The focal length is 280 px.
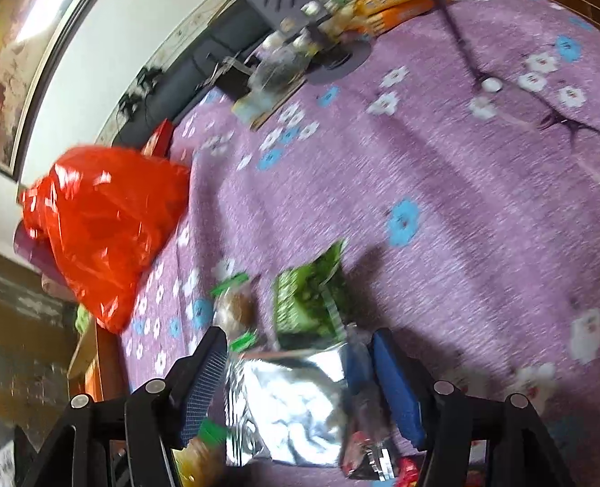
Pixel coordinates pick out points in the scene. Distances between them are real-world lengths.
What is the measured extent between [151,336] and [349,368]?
250 mm

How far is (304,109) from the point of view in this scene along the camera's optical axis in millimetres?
242

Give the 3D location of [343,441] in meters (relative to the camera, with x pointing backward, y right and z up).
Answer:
(-0.091, 0.018, -0.080)

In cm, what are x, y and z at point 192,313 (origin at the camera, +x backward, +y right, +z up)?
(-22.5, -9.5, -6.1)

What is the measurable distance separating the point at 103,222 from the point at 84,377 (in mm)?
354

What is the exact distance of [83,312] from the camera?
1522mm

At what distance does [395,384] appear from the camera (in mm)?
83

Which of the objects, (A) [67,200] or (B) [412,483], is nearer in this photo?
(B) [412,483]

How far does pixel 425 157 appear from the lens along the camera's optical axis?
0.14 meters

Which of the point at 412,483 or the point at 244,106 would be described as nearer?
the point at 412,483

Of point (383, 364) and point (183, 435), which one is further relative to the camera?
point (383, 364)

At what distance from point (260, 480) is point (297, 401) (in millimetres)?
83

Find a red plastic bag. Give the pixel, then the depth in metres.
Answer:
[108, 227], 0.275 metres

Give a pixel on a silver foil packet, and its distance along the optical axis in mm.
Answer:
[293,403], 105 mm

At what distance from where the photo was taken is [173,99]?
1.20 meters

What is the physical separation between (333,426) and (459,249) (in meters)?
0.10

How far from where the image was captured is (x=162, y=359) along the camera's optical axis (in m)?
0.23

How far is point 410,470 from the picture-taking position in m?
0.08

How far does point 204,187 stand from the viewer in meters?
0.27
